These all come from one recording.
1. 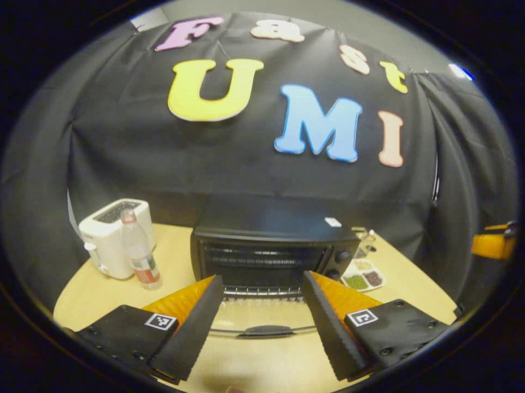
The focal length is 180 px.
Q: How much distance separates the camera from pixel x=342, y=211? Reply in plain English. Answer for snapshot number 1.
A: The image puts pixel x=342, y=211 at a depth of 68.8 centimetres.
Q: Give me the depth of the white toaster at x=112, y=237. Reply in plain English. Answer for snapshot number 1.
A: The camera's distance to the white toaster at x=112, y=237 comes out to 27.5 centimetres.
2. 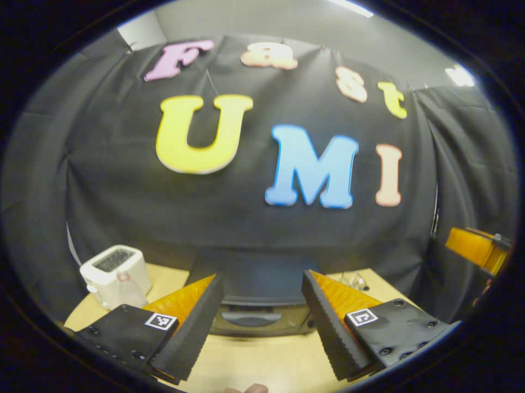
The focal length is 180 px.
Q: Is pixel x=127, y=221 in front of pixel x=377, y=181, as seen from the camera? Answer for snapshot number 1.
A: yes
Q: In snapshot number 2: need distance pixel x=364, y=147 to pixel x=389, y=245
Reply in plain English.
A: The direct distance between pixel x=364, y=147 and pixel x=389, y=245 works out to 52.8 centimetres.
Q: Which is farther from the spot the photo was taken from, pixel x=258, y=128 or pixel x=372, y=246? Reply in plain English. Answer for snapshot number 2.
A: Measured from the camera, the farther of pixel x=258, y=128 and pixel x=372, y=246 is pixel x=372, y=246.
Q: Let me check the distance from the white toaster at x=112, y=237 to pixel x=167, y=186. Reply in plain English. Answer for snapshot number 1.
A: The direct distance between the white toaster at x=112, y=237 and pixel x=167, y=186 works out to 33.0 centimetres.
